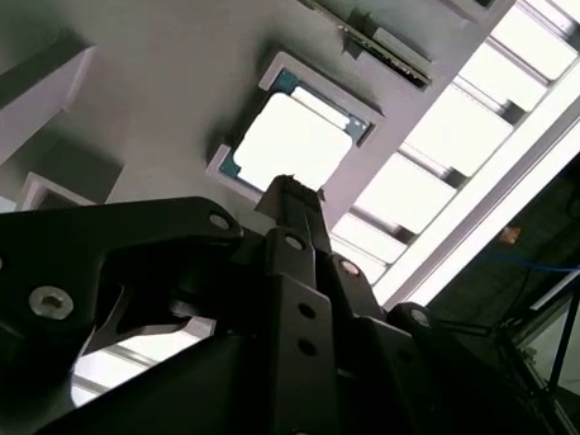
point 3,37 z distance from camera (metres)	0.207
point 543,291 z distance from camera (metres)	1.085
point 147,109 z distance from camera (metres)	0.226
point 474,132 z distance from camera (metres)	0.251
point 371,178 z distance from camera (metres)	0.253
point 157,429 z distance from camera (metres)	0.064
